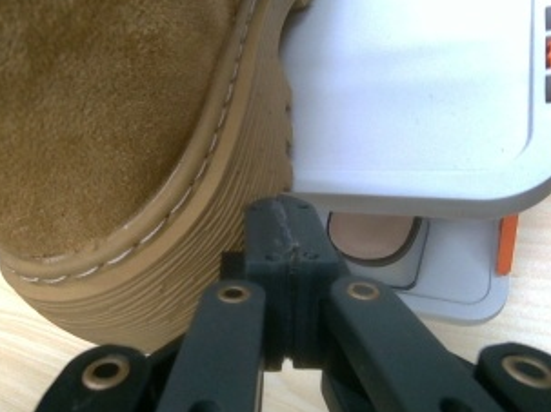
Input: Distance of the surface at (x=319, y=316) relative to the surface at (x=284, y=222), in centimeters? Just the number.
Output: 2.4
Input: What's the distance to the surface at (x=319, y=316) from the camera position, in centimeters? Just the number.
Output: 7.9
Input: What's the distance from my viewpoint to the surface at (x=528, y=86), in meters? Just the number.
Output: 0.117
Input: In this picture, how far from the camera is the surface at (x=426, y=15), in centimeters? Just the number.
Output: 14.4
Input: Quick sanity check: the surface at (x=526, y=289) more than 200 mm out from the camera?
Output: Yes.
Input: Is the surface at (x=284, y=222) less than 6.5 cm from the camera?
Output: No.
